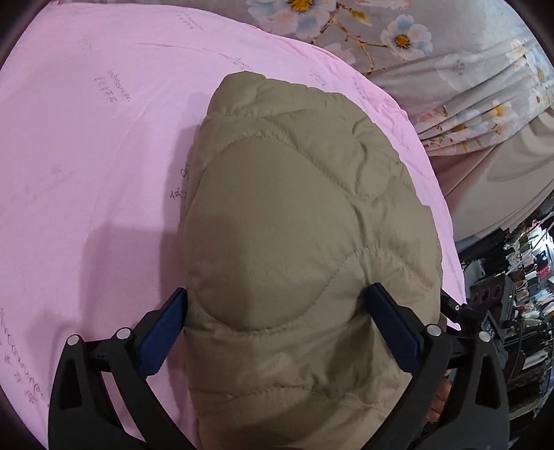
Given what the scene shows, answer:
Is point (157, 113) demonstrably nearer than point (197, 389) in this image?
No

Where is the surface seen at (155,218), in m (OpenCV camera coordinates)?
(-0.081, -0.003, 0.126)

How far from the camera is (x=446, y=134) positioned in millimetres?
573

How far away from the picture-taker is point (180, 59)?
0.218m

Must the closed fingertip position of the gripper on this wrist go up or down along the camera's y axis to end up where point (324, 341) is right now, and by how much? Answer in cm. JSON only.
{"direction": "down", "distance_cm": 2.3}

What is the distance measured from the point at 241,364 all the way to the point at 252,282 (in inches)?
1.49

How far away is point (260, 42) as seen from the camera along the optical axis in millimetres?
348

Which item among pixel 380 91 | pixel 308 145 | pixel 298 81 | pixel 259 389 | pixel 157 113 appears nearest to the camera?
pixel 259 389

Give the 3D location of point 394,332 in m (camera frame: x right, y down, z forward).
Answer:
(0.052, 0.048, 0.074)

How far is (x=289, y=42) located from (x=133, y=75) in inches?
17.35

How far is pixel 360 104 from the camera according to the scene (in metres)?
0.493

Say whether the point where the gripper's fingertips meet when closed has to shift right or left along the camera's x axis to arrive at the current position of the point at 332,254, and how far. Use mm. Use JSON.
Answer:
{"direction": "right", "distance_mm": 26}

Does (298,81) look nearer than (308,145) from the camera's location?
No

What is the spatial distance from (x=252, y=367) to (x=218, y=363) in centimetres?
1.7

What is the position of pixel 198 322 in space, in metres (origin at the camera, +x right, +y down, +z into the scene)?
(-0.037, 0.047, 0.089)

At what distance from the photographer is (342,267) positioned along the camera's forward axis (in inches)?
3.92

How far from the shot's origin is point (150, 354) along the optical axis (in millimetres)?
59

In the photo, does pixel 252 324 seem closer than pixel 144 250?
Yes

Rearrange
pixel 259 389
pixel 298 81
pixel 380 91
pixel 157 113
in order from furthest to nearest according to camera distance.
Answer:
pixel 380 91
pixel 298 81
pixel 157 113
pixel 259 389

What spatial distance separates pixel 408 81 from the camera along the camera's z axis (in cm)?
48.4

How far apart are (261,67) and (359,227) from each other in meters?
0.346

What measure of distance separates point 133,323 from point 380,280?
0.145m

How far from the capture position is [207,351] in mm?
83

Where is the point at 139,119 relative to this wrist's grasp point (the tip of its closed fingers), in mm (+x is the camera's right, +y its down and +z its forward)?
(-130, -133, 21)

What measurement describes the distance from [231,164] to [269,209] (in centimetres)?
3.1

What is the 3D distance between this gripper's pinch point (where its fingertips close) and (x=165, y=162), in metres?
0.124

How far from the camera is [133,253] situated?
0.110m
